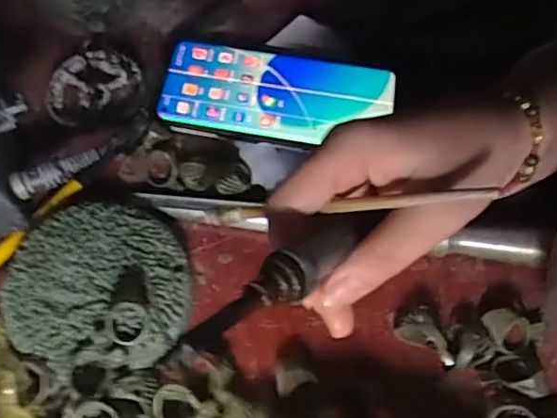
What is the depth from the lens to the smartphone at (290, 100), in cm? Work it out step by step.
Edge pixels: (164, 78), (391, 114)
Real size parallel to the image plane ≈ 15.6 cm
Size in the image = √((391 − 164)² + (114 − 78)²) = 230 px
Focal length ≈ 580 px
Depth = focal length × real size ÷ size in the image = 580 × 15.6 ÷ 230 = 39.3 cm
